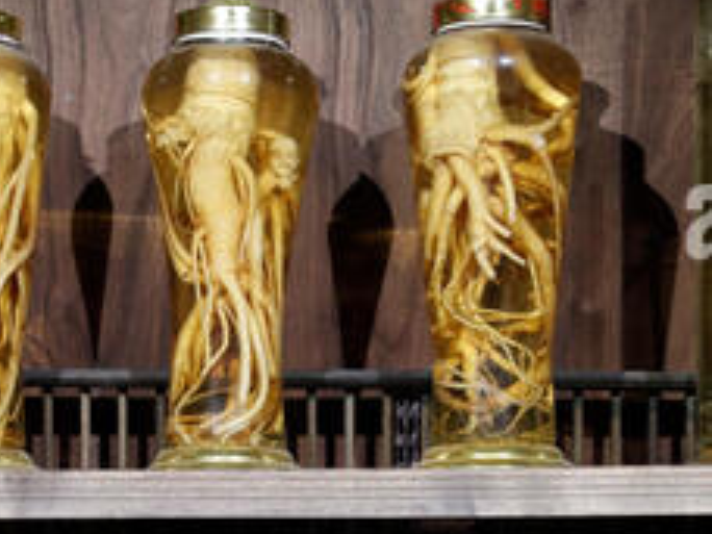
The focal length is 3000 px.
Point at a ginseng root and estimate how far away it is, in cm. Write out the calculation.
Pixel: (488, 226)
Endpoints: (485, 32), (494, 438)
Apparent size = √((494 − 485)² + (438 − 32)²) = 406 px
Physical size ≈ 30.5 cm
Distance = focal length × physical size / apparent size = 3000 × 30.5 / 406 = 225.4 cm
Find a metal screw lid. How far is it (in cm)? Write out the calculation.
Pixel: (232, 7)
Endpoints: (179, 14), (288, 23)
Apparent size = √((288 − 179)² + (23 − 14)²) = 109 px
Physical size ≈ 8.3 cm
Distance = focal length × physical size / apparent size = 3000 × 8.3 / 109 = 228.4 cm
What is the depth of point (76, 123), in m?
2.518
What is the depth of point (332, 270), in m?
2.505
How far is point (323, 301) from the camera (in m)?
2.504
